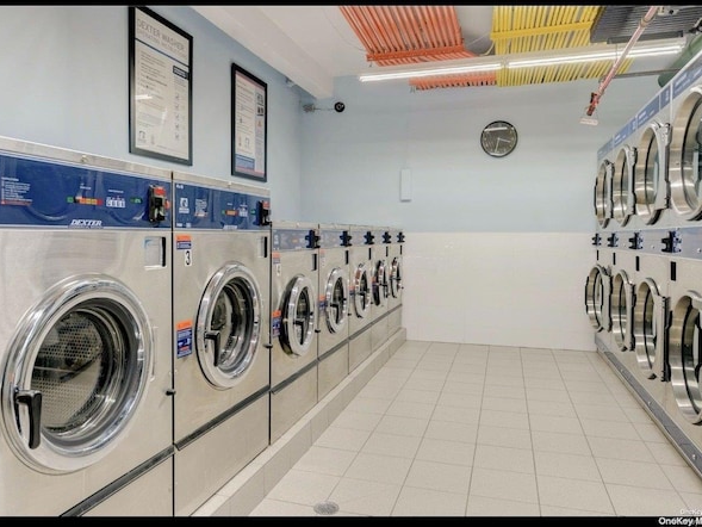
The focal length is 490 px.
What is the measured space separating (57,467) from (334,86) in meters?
6.56

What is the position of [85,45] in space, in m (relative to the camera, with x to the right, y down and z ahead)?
(-1.90, -1.55, 3.44)

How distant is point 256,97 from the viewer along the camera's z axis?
5.86m

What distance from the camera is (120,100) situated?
148 inches

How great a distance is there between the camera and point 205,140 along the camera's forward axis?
16.0 feet

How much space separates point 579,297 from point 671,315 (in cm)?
327

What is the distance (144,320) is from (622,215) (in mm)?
4540

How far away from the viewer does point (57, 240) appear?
1.54m

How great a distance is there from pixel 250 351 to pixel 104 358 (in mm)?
948

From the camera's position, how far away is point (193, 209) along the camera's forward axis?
222cm

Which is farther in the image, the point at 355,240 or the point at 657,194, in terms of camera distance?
the point at 355,240

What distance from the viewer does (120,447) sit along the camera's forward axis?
1.78 metres

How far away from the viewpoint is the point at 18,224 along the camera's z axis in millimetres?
1410

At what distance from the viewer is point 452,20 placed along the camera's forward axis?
4.30 m

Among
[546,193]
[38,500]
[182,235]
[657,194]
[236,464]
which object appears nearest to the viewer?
[38,500]

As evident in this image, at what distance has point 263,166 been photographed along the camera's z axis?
619cm

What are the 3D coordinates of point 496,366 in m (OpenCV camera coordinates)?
(1.65, 1.17, 5.57)

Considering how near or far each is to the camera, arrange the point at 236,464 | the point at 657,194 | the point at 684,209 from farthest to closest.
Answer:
the point at 657,194, the point at 684,209, the point at 236,464

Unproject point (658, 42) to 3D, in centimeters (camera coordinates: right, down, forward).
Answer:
(255, -183, 410)

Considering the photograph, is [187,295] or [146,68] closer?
[187,295]

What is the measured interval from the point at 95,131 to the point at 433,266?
4621mm

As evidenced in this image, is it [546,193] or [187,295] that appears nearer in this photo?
[187,295]

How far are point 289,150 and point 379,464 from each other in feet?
16.3
